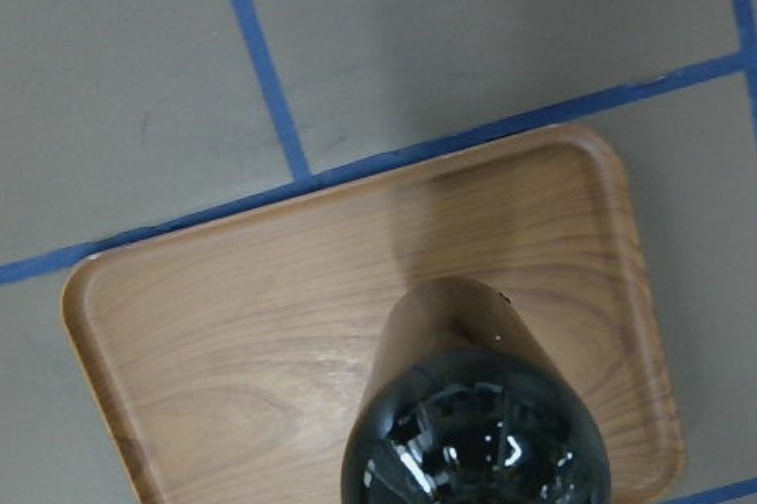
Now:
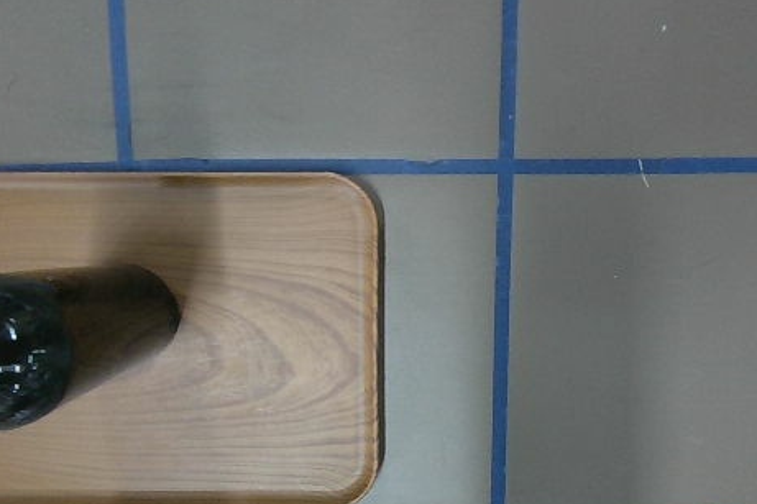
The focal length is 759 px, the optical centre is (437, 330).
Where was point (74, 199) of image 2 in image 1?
[262, 241]
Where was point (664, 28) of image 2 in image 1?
out of view
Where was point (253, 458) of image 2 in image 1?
hidden
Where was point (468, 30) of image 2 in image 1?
out of view
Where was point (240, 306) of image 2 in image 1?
hidden
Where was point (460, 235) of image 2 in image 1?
[716, 155]
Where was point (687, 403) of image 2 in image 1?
out of view
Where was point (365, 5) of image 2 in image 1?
out of view
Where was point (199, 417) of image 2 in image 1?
hidden
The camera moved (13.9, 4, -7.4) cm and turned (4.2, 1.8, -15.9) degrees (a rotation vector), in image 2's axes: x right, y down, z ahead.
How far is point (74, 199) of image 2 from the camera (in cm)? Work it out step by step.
Match in image 1: (262, 241)
Lens distortion: small
Corrected for the turn = (262, 241) rotated by (-4.2, -1.8, 15.9) degrees = (262, 248)
Disparity in x = 262 - 74 = 188 px
Pixels from centre = 262 - 437 = -175 px
Depth = (focal length * move right - pixels from centre * move ahead) / disparity = (759 * 13.9 - (-175) * (-7.4)) / 188 = (10550.1 - 1295) / 188 = 9255.1 / 188 = 49.2 cm
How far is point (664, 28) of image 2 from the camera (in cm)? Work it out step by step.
Match in image 1: out of view, so can't triangulate
Depth ≈ 47.3 cm
